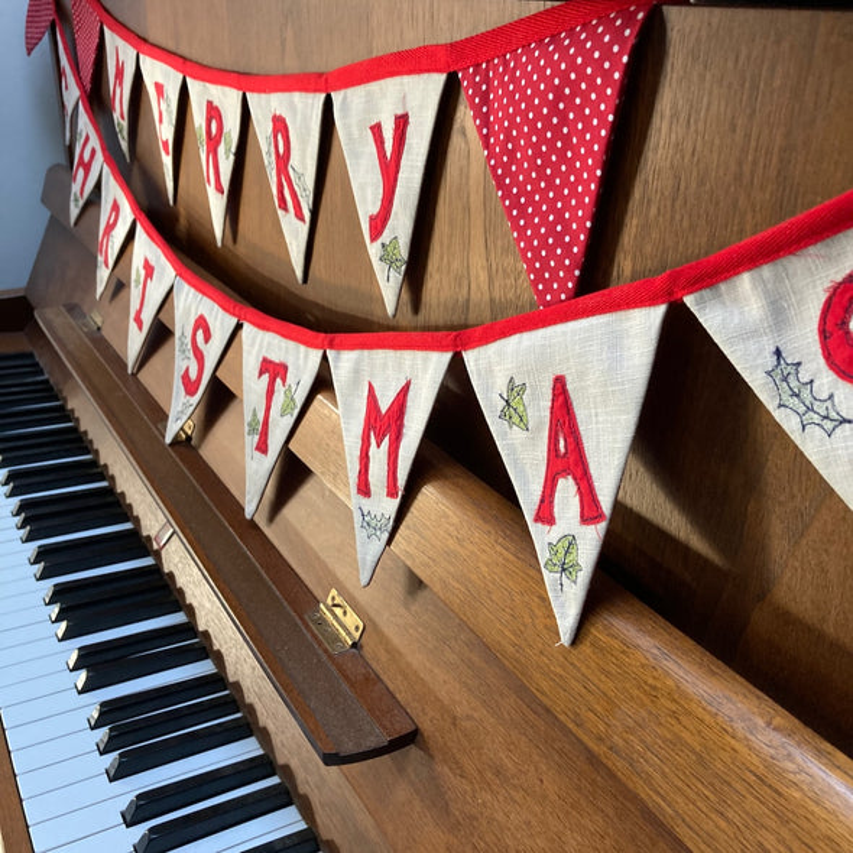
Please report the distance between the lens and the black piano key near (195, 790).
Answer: Around 75.8 centimetres.
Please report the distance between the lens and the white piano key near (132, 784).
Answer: Around 76.9 centimetres.
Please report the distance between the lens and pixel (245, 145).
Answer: Around 87.9 centimetres.
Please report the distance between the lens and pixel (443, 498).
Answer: Around 65.4 centimetres.
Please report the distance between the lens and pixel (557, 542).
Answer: Around 58.7 centimetres.
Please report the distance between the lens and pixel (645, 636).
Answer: Around 56.4 centimetres.
